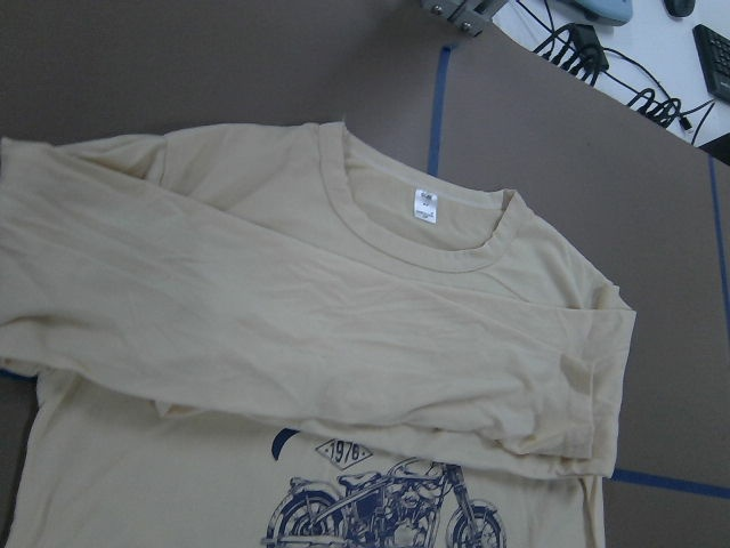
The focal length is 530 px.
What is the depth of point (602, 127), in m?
0.56
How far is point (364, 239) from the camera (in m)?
0.38
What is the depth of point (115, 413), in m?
0.28
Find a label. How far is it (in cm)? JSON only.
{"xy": [427, 200], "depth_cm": 42.2}
